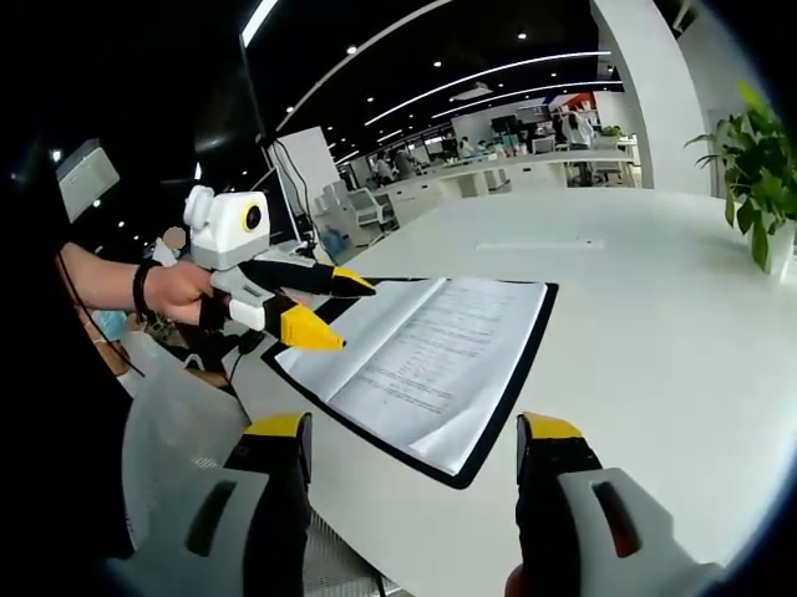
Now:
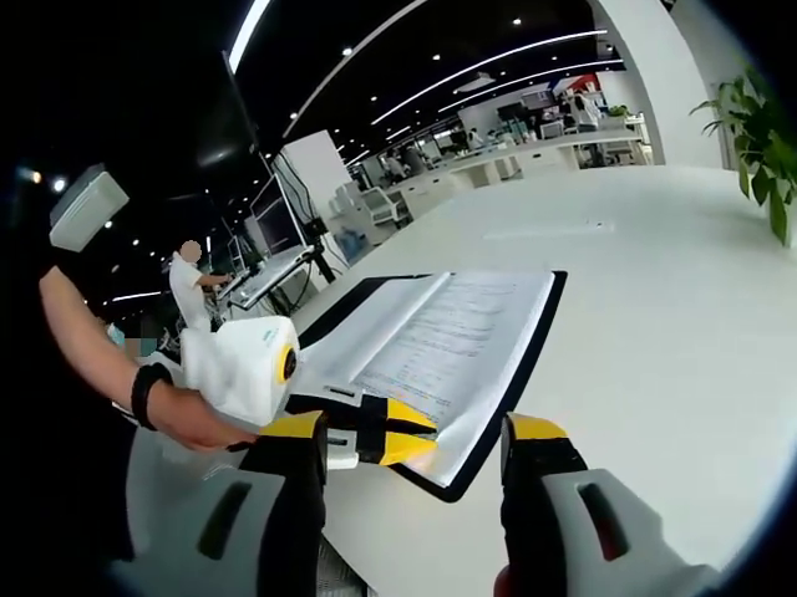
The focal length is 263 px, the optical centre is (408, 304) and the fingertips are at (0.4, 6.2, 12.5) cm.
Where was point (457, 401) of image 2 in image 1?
[461, 397]
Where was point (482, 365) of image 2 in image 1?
[484, 365]
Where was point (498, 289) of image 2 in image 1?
[496, 296]
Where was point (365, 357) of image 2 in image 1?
[366, 353]
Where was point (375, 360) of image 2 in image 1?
[376, 355]
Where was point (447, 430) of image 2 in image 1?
[452, 423]
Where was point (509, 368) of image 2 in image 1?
[508, 369]
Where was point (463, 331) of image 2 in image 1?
[464, 333]
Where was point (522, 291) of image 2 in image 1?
[519, 300]
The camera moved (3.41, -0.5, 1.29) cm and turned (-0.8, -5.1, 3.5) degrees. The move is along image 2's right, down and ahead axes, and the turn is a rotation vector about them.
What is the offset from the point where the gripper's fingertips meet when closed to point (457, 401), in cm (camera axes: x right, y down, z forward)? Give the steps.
Same point in image 1: (461, 397)
Lens distortion: small
Without the rotation = (461, 397) rotated by (0.8, 5.1, -3.5) degrees = (491, 391)
Parallax in x = 491 − 457 = 34 px
Pixels from centre = 491 − 408 = 83 px
Depth = (focal length × move right − pixels from centre × move ahead) ÷ parallax = (263 × 3.41 − 83 × 1.29) ÷ 34 = (896.83 − 107.07) ÷ 34 = 789.76 ÷ 34 = 23.2 cm
Right of the camera ≈ 4.6 cm
Down from the camera ≈ 9.1 cm
From the fingertips = (right, down, depth) − fingertips = (4.6, 9.1, 23.2) − (0.4, 6.2, 12.5) = (4.2, 2.9, 10.7) cm
Would the fingertips close on that exact spot? no
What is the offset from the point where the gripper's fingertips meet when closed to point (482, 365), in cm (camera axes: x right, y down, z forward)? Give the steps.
Same point in image 1: (484, 365)
Lens distortion: small
Without the rotation = (484, 365) rotated by (0.8, 5.1, -3.5) degrees = (513, 357)
Parallax in x = 513 − 482 = 31 px
Pixels from centre = 513 − 408 = 105 px
Depth = (focal length × move right − pixels from centre × move ahead) ÷ parallax = (263 × 3.41 − 105 × 1.29) ÷ 31 = (896.83 − 135.45) ÷ 31 = 761.38 ÷ 31 = 24.6 cm
Right of the camera ≈ 7.2 cm
Down from the camera ≈ 5.9 cm
From the fingertips = (right, down, depth) − fingertips = (7.2, 5.9, 24.6) − (0.4, 6.2, 12.5) = (6.8, -0.3, 12.1) cm
Would the fingertips close on that exact spot? no
